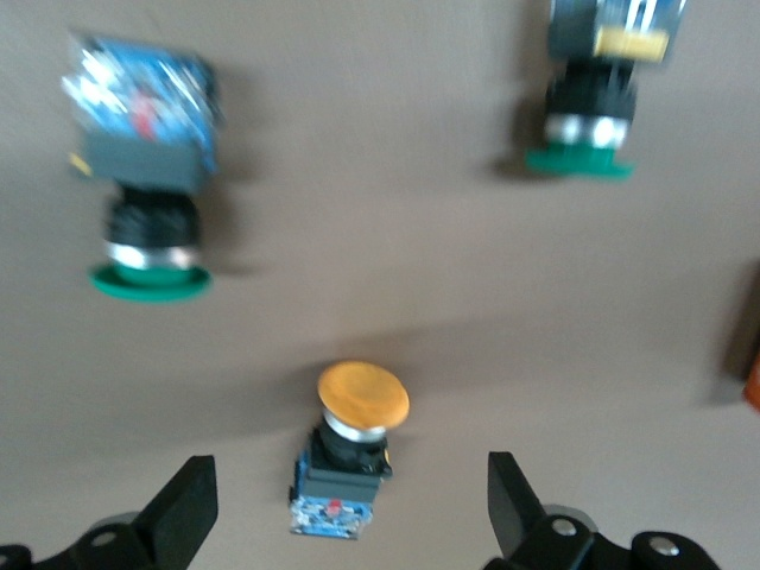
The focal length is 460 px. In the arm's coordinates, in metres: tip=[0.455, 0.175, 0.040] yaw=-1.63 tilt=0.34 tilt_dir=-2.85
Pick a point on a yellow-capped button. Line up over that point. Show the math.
Yellow-capped button: at (362, 394)
Spot straight below the gripper: (351, 425)
Gap right in the picture ≈ 0.006 m
Gap up in the picture ≈ 0.008 m
Picture right, in the arm's axes = (cos(yaw), sin(yaw)) = (cos(-1.63), sin(-1.63)) = (-0.059, -0.998)
Picture up, in the arm's axes = (-sin(yaw), cos(yaw)) = (0.998, -0.059)
Move = gap right × picture right + gap up × picture up = 0.006 × (-0.059, -0.998) + 0.008 × (0.998, -0.059) = (0.008, -0.006) m
New position = tip + move = (0.455, 0.175) + (0.008, -0.006) = (0.463, 0.169) m
Length of the move = √(0.008² + (-0.006)²) = 0.010 m
Lined up before moving (within 0.02 m)? 0.010 < 0.02, so yes
